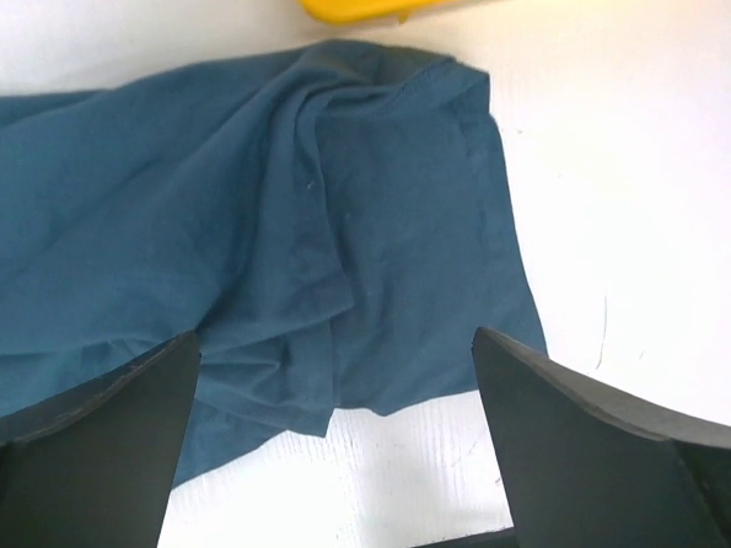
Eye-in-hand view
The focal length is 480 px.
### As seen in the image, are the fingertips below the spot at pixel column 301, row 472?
No

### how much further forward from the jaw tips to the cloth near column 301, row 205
About 8.9 centimetres

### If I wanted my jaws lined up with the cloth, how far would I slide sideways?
1.8 centimetres left

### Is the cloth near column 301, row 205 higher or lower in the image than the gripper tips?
Higher

